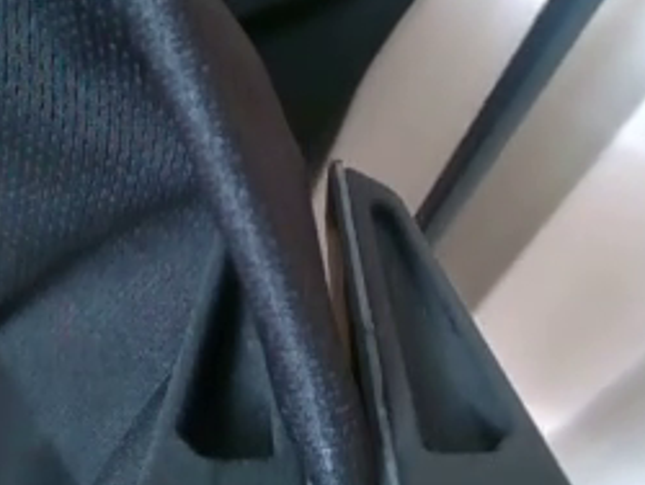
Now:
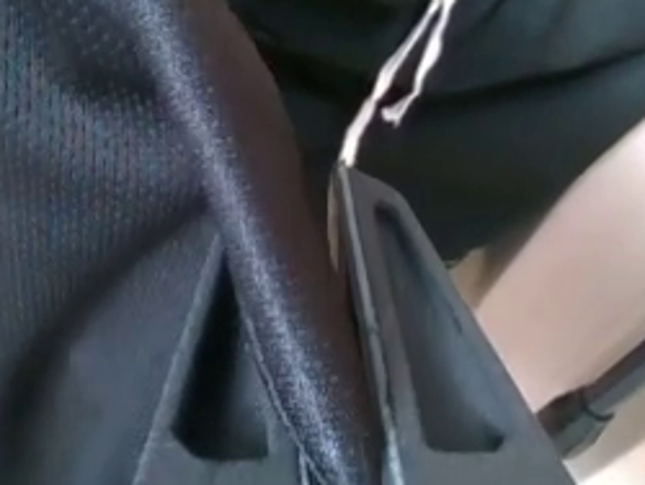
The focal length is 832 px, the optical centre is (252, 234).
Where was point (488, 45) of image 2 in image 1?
out of view
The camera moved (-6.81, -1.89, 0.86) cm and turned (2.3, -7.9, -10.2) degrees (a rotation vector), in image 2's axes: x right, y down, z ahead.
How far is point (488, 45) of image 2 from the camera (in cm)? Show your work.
Same point in image 1: out of view, so can't triangulate
Depth by eye ≈ 56.6 cm
